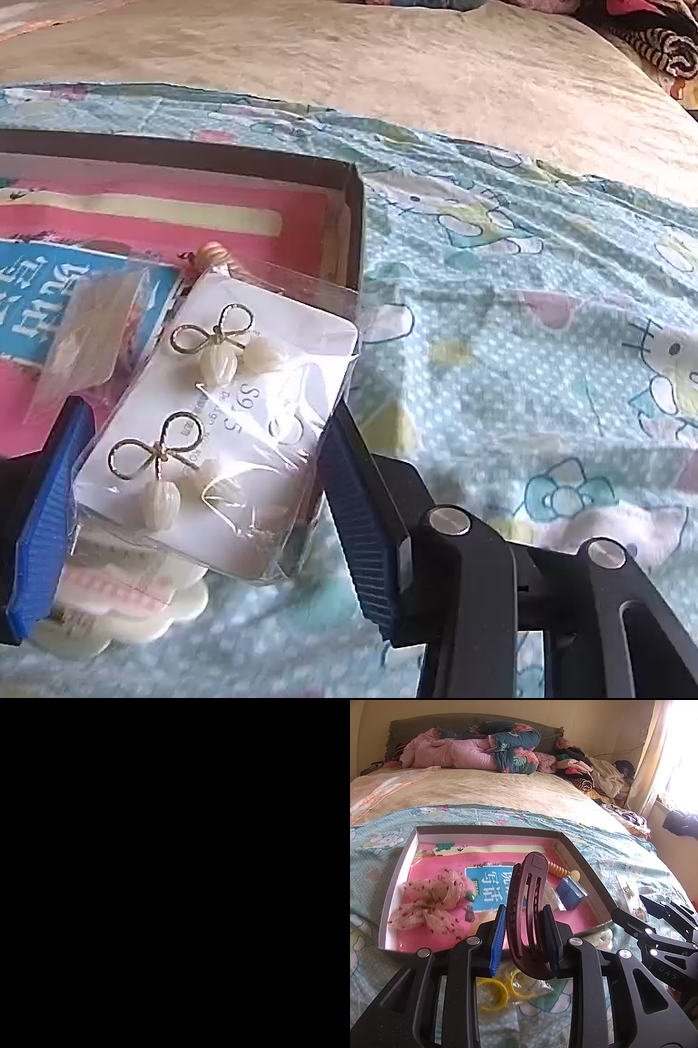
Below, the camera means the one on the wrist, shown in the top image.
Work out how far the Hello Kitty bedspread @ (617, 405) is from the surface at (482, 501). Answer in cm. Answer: Approximately 10.0 cm.
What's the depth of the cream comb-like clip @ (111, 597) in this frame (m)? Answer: Depth: 0.128 m.
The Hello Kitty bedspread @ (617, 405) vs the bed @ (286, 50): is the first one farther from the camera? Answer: no
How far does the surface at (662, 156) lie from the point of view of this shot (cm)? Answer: Roughly 53.3 cm from the viewpoint.
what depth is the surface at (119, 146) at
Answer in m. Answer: Somewhere near 0.304 m.
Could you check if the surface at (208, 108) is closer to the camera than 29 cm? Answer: no
